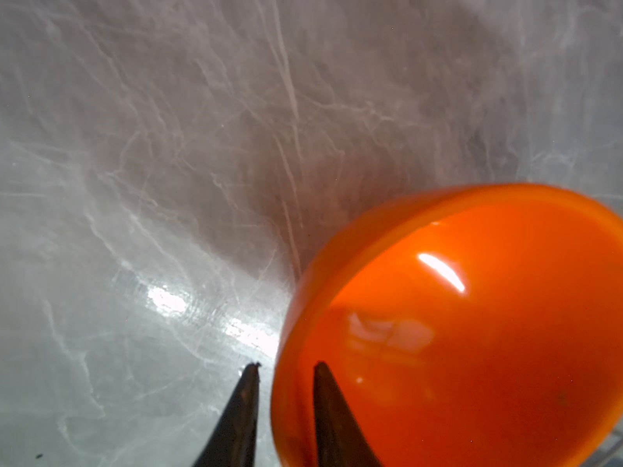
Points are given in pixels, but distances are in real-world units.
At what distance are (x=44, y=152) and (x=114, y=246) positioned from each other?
40 mm

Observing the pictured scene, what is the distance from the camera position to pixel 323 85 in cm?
10.1

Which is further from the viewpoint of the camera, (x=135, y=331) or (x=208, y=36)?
(x=135, y=331)

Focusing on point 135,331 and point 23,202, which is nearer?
point 23,202

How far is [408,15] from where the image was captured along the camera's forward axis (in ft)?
0.329

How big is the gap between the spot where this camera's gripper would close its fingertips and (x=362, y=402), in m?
0.040

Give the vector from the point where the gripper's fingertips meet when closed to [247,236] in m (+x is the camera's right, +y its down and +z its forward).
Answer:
(-0.020, -0.048, 0.017)

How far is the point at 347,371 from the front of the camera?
0.382 ft

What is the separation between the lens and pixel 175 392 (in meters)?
0.129

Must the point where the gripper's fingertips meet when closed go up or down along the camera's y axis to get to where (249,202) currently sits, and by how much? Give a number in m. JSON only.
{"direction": "up", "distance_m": 0.061}

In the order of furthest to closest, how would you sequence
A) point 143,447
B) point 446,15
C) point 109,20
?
1. point 143,447
2. point 446,15
3. point 109,20

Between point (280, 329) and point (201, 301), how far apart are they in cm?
4.0

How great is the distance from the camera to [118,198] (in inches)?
3.85

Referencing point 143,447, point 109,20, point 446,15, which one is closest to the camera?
point 109,20

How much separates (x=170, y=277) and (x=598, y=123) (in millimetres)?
203

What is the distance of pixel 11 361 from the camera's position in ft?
0.355

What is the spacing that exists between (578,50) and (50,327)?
25.2 cm

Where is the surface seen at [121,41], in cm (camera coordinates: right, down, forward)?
(-6.6, -6.2, 8.4)

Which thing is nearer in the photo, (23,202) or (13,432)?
(23,202)

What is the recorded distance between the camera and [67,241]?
0.099 m

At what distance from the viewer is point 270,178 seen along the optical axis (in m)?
0.108

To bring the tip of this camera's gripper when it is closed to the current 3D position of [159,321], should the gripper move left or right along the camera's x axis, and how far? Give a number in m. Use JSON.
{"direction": "left", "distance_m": 0.062}

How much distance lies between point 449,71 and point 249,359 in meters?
0.151

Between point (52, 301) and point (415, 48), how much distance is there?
0.180m

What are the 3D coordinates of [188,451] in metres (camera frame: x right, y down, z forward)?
(-0.069, 0.114, 0.142)

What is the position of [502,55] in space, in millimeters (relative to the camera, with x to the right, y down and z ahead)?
(76, -67, 112)

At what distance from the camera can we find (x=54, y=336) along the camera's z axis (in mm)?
109
